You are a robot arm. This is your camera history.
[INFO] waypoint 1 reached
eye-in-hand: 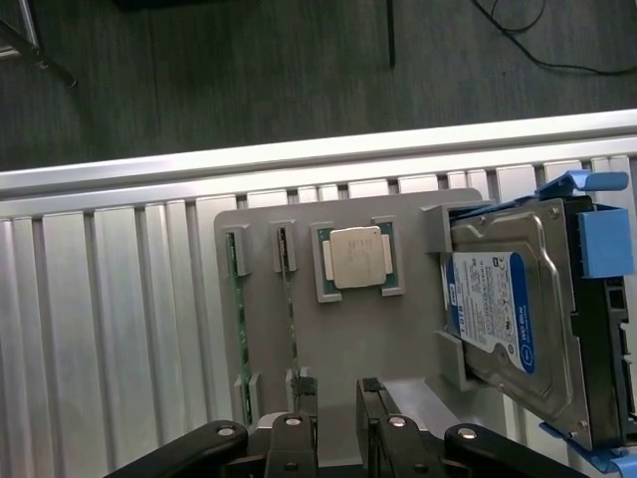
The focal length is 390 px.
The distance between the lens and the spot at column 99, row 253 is thirty centimetres.
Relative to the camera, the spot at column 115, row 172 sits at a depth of thirty centimetres.
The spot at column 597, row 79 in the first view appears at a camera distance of one hundred twenty-two centimetres.
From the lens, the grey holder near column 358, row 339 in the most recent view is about thirty centimetres away.
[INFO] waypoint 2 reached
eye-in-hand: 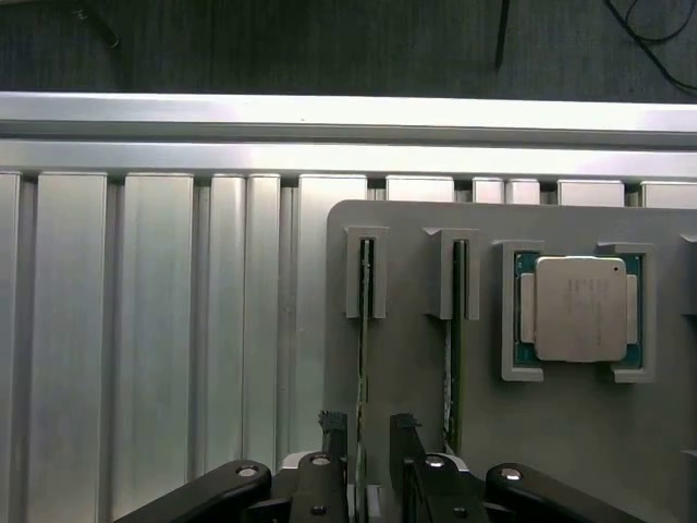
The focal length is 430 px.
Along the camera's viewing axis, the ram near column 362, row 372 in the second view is sixteen centimetres out.
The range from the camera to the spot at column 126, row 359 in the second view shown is nineteen centimetres.
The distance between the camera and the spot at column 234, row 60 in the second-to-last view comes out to one hundred sixteen centimetres.
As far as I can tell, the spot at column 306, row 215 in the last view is nineteen centimetres from the camera.
